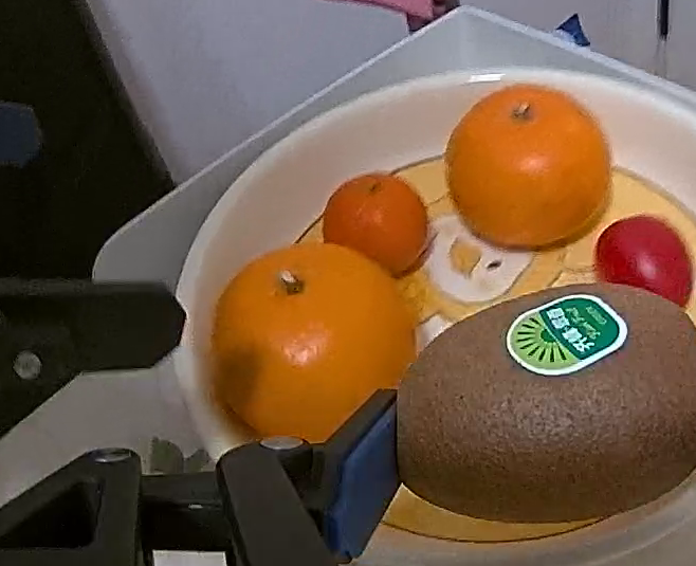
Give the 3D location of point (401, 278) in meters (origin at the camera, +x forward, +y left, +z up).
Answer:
(0.283, -0.019, 0.002)

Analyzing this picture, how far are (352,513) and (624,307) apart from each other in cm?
5.8

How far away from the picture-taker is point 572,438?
0.115 metres

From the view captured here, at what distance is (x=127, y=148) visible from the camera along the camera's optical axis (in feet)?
1.898

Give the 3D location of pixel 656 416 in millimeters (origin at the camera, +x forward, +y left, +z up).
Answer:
(115, -47, -21)

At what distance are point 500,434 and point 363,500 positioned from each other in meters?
0.024

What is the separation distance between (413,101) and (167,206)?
10.5 centimetres

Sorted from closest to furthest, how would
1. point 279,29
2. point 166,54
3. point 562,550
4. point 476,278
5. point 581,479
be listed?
point 581,479
point 562,550
point 476,278
point 166,54
point 279,29

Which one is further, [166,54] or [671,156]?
[166,54]

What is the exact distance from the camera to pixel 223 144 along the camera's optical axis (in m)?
0.892

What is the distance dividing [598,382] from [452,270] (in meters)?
0.164

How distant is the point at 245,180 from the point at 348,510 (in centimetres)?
19.9

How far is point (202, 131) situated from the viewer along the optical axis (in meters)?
0.863

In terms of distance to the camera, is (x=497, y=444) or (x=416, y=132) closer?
(x=497, y=444)

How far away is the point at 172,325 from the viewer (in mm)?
165

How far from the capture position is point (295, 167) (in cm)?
29.9

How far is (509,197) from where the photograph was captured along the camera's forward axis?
0.257 m

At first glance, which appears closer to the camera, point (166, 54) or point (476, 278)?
point (476, 278)

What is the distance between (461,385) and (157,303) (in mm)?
70

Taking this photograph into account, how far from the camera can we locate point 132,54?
2.482ft

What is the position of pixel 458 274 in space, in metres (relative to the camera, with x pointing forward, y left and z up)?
(0.277, -0.039, 0.003)

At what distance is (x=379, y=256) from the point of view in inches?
10.52

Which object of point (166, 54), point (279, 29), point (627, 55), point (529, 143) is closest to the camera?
point (529, 143)
